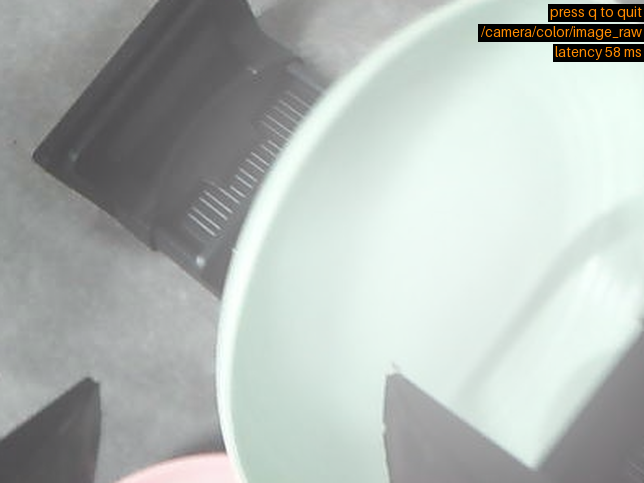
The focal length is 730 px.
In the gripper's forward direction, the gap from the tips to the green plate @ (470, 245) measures 5.5 in.
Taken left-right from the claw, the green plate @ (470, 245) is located 3.3 in to the right.
